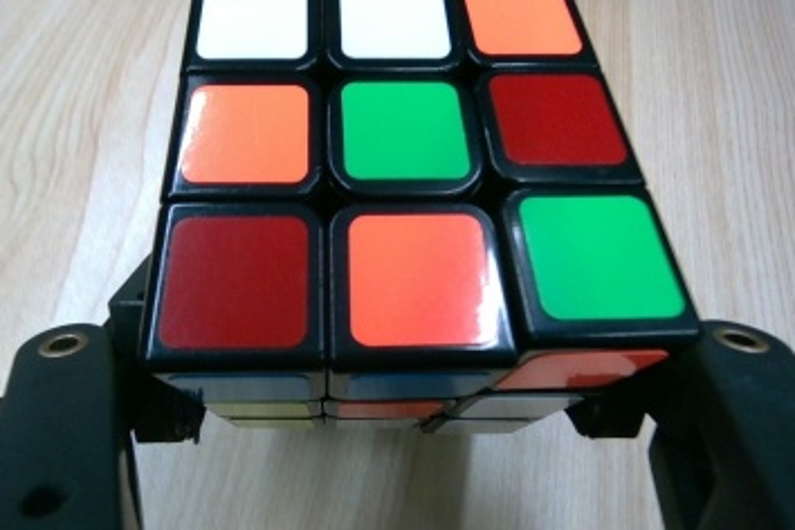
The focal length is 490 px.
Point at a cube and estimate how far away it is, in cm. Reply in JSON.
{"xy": [403, 203], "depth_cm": 6.4}
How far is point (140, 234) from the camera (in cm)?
14.6
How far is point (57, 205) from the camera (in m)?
0.151
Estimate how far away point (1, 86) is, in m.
0.176
